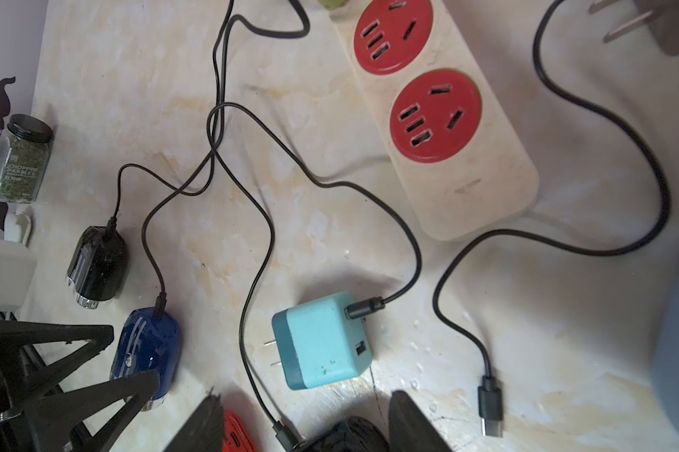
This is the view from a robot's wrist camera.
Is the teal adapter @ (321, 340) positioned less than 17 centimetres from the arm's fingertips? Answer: yes
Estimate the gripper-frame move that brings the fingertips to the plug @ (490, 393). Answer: 8.3 centimetres right, 3.7 centimetres down and 3.6 centimetres forward
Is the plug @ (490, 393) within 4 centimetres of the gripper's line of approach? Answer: no
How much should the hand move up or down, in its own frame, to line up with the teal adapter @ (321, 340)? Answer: 3.4 centimetres down
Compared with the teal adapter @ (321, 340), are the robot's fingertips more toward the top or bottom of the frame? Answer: bottom
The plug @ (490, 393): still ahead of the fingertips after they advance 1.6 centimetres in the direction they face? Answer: yes
